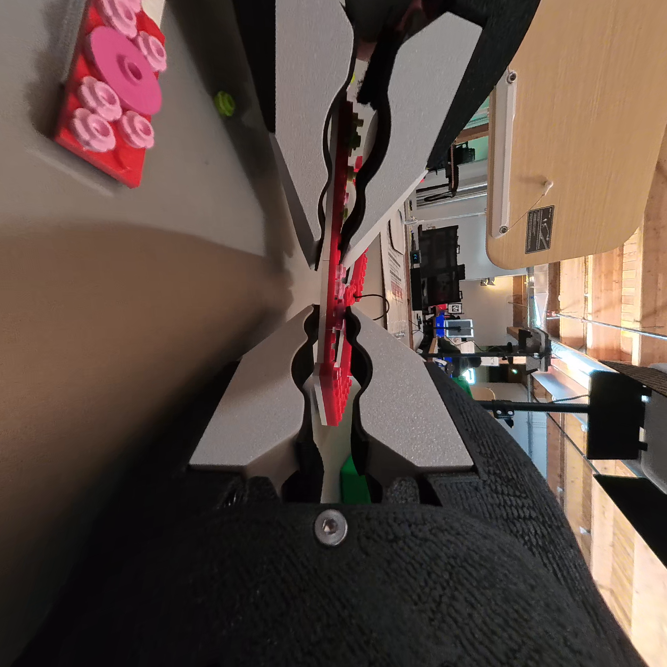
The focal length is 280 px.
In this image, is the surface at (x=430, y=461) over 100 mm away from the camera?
no

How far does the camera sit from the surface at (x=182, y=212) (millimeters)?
91

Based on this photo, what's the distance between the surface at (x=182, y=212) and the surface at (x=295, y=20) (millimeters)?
68

